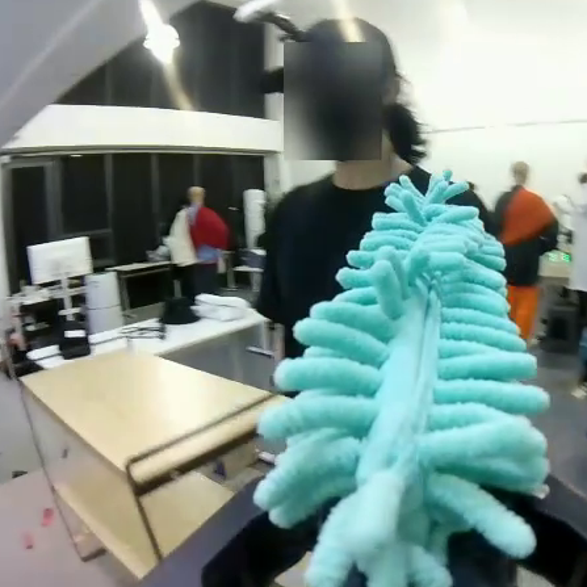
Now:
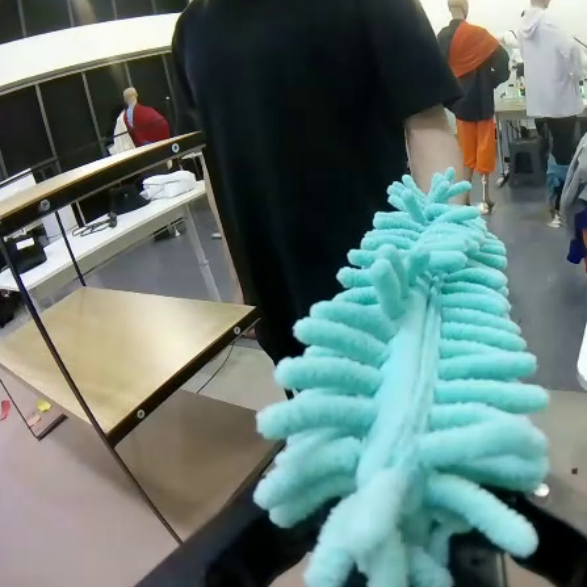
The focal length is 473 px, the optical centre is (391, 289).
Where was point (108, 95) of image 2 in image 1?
[174, 184]
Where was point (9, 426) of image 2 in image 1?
[52, 536]
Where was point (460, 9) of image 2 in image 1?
[521, 175]
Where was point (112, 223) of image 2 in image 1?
[161, 334]
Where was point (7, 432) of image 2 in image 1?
[50, 541]
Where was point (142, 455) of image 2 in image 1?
out of view
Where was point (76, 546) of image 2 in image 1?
out of view
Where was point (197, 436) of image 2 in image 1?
out of view
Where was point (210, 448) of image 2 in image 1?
out of view
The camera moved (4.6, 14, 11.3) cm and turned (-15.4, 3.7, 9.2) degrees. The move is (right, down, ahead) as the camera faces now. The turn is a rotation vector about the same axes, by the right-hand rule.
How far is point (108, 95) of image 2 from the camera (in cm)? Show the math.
In image 1: (174, 184)
Lens distortion: too large to triangulate
Depth ≈ 538.7 cm
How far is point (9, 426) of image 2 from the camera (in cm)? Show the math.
In image 1: (52, 536)
Lens distortion: too large to triangulate
Depth ≈ 59.7 cm
